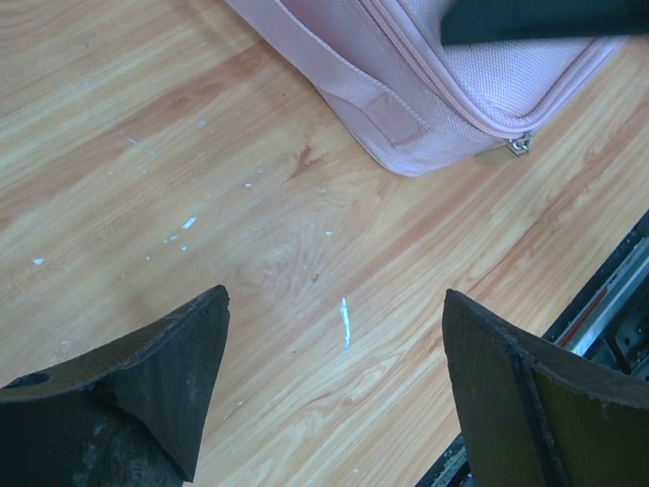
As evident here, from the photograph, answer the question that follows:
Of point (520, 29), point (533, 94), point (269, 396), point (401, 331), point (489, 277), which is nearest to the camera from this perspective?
point (520, 29)

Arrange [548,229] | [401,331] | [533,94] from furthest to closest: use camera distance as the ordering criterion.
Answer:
1. [548,229]
2. [401,331]
3. [533,94]

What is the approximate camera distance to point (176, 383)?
101 millimetres

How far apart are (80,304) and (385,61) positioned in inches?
7.22

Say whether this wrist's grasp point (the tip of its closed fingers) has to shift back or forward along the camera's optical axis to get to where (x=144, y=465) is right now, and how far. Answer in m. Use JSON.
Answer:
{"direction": "back", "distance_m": 0.064}

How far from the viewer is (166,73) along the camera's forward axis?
9.20 inches

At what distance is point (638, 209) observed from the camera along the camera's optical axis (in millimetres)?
370

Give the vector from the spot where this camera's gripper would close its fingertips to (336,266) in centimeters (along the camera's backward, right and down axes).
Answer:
(-11.3, 0.4, -0.5)

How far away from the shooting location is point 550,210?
0.329 meters

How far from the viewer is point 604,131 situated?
1.173ft

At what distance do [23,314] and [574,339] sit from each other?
1.198ft

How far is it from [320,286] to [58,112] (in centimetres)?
16.1

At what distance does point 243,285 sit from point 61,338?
8.9 cm

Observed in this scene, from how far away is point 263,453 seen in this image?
0.240 meters

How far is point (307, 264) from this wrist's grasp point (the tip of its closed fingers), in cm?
10.8

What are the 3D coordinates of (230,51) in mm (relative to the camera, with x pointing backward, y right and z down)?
(-247, -52, -107)

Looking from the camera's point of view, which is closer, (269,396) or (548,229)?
(269,396)

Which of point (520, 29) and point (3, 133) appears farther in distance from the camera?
point (3, 133)

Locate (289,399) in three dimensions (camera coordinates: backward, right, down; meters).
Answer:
(-0.247, -0.020, 0.088)

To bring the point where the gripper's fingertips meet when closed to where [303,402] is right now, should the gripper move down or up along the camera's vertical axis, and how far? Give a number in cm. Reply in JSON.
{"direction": "down", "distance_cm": 7.2}

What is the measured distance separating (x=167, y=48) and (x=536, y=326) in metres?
0.302

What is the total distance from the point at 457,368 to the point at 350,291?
13.9cm

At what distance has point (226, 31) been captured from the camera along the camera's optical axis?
24.7 cm

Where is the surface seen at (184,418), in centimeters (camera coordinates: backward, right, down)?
(-10.7, -3.4, 4.3)

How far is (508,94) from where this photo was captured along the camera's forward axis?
192 mm

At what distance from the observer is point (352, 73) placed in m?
0.211
